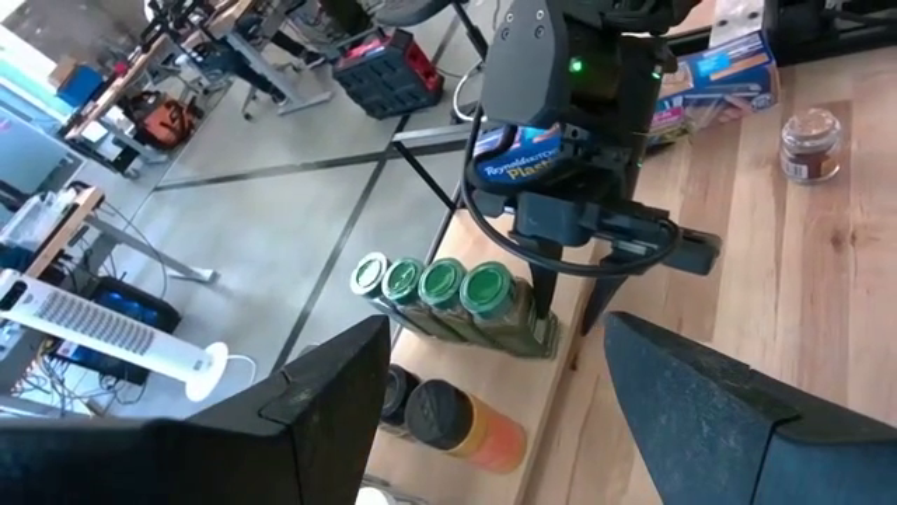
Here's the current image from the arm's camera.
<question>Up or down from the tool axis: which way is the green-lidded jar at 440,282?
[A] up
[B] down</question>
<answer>B</answer>
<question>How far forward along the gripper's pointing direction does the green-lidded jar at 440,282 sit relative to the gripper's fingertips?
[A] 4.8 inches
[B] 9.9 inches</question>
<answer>B</answer>
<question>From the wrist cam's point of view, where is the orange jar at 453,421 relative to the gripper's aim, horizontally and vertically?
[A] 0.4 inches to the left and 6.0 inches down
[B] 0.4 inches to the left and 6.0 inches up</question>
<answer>A</answer>
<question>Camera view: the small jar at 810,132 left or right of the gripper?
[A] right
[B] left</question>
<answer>A</answer>
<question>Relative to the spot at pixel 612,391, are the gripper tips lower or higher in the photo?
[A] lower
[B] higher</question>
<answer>B</answer>
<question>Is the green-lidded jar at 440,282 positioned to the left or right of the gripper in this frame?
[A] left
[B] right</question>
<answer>A</answer>
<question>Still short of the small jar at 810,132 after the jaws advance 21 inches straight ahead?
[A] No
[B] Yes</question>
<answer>A</answer>
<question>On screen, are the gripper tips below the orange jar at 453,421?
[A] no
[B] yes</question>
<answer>A</answer>
